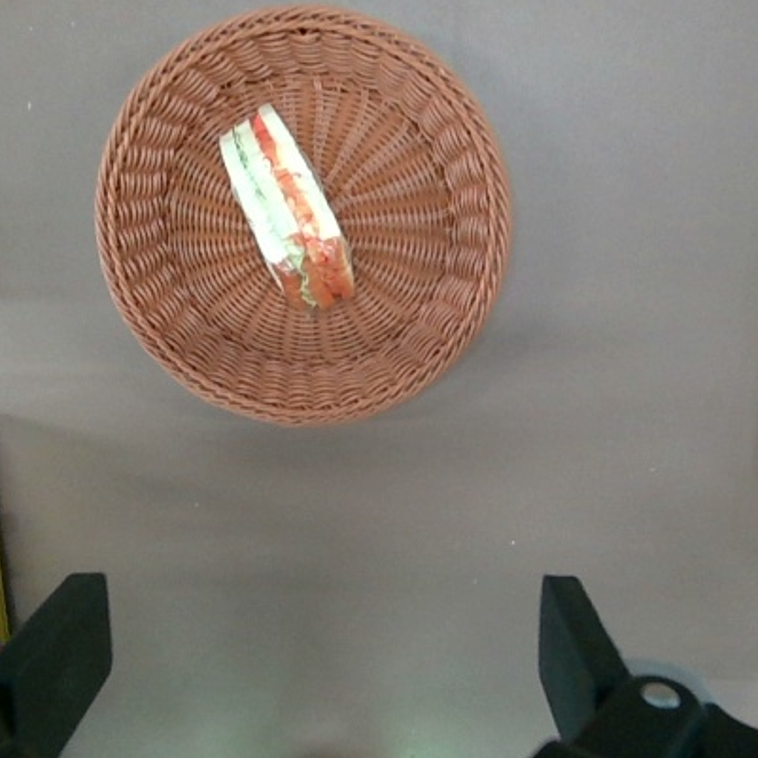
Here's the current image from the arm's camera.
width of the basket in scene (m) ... 0.293
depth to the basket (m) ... 0.569
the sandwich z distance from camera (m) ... 0.464
